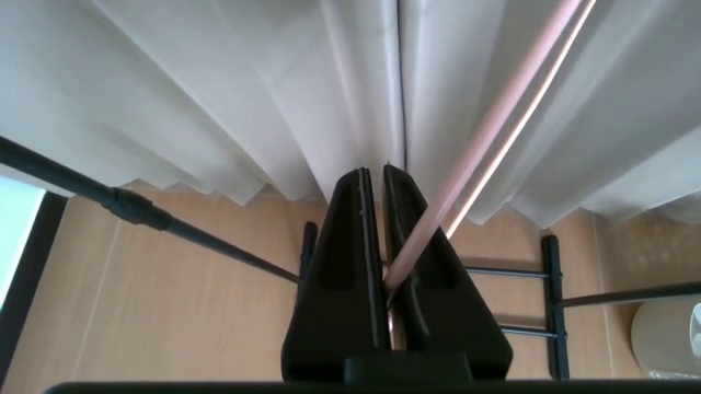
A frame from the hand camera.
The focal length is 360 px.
Q: Which is nearer to us in this shot, the surface at x=41, y=164 or the surface at x=286, y=65? Reply in plain English.
A: Should be the surface at x=41, y=164.
Q: How far away does the surface at x=639, y=216 sit from the point where this was shot (centimetres)? Reply in plain English.
A: Around 108.5 centimetres.
Q: Estimate the true distance between the surface at x=677, y=95 and the surface at x=286, y=65. In centimetres, please. Reply in plain English.
A: Just about 55.2 centimetres.
Q: Which of the two, the surface at x=677, y=95 or the surface at x=551, y=304, is further from the camera? Reply in plain English.
A: The surface at x=551, y=304, by depth.
Q: Say the depth of the surface at x=283, y=285. In centimetres, please. Reply in plain English.
A: That's 118.6 centimetres.
Q: depth of the surface at x=364, y=41
In centimetres, please. Reply in plain English.
A: That's 44.3 centimetres.
